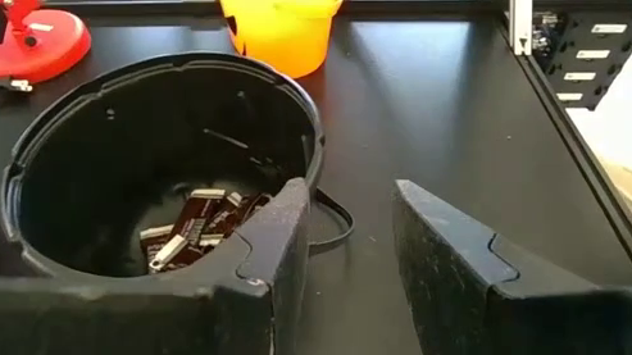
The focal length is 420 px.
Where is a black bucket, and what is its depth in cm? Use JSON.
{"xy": [189, 121], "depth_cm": 32.8}
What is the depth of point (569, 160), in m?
0.397
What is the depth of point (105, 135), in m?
0.290
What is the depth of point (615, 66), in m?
0.633
